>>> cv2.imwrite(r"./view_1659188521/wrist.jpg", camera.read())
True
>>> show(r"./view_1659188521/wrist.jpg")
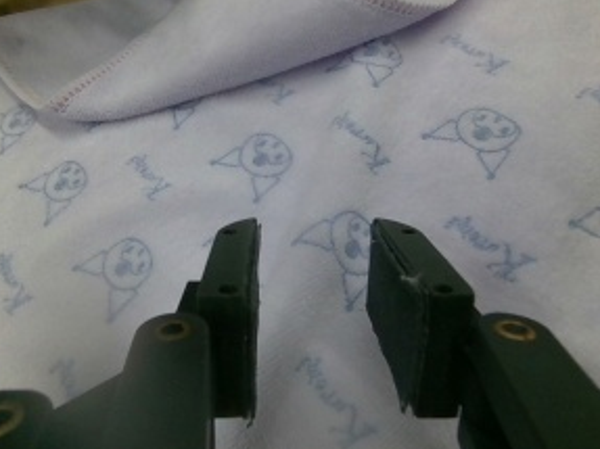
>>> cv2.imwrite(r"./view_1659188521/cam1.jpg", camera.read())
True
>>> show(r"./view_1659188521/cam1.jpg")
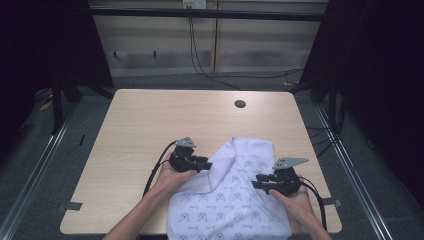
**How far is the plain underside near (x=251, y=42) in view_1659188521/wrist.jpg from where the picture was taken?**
Looks like 17.4 centimeters.

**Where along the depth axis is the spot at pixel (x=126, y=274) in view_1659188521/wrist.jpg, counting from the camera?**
I'd estimate 14.6 centimeters.

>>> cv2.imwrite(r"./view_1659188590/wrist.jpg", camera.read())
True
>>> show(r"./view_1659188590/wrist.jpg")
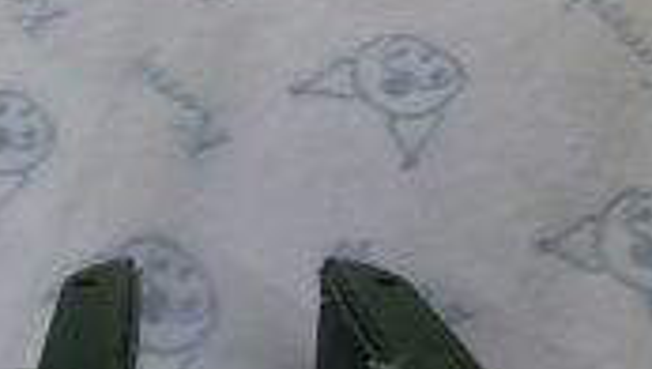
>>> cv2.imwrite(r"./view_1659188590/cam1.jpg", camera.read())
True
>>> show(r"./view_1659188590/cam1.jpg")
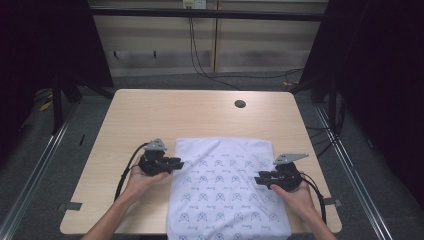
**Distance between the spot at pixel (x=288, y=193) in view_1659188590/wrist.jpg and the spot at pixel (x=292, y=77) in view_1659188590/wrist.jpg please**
Around 2.5 centimeters.

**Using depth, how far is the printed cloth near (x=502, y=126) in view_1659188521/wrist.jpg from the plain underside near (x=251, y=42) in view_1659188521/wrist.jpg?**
About 9.5 centimeters.

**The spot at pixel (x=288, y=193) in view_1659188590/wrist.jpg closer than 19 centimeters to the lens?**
Yes

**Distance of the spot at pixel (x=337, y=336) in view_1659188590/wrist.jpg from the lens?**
Estimated at 9.1 centimeters.

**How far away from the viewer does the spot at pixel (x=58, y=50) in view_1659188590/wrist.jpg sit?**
That's 16.1 centimeters.

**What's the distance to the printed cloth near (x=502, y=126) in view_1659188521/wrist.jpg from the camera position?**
Around 15.4 centimeters.

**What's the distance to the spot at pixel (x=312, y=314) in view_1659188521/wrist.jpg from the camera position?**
Looks like 13.0 centimeters.

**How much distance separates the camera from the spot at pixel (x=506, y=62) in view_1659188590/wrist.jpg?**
Looks like 15.6 centimeters.

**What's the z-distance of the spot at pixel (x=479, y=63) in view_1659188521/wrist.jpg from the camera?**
It's about 16.9 centimeters away.

